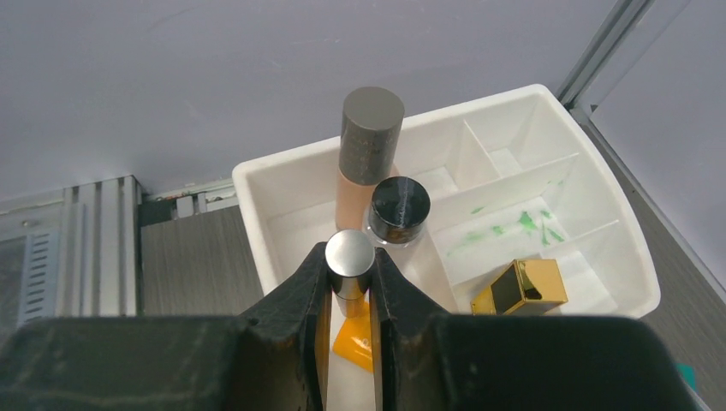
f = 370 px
From the camera's viewpoint, the closer of the point at [492, 49] and the point at [459, 158] is the point at [459, 158].
In this photo, of the point at [263, 315] and the point at [149, 186], the one closer to the camera is the point at [263, 315].
Measured from the camera, the point at [455, 126] is 262 millimetres away.
